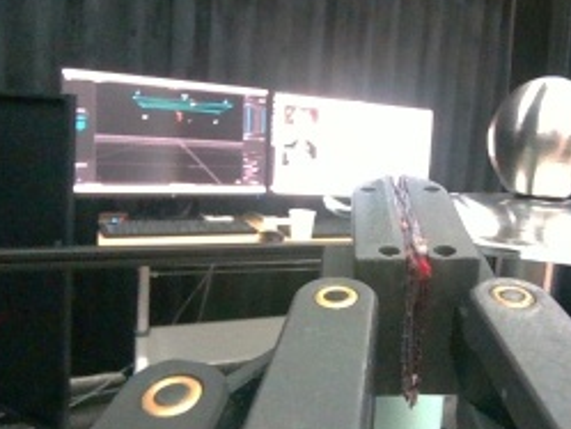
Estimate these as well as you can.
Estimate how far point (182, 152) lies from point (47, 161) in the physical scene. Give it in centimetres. ~37cm
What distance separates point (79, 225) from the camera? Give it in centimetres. ~171cm
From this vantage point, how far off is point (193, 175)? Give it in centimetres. ~159cm
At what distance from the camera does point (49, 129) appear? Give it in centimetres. ~147cm
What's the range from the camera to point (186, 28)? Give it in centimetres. ~191cm
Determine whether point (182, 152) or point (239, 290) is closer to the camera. Point (182, 152)
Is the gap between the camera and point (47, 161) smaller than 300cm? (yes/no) Yes
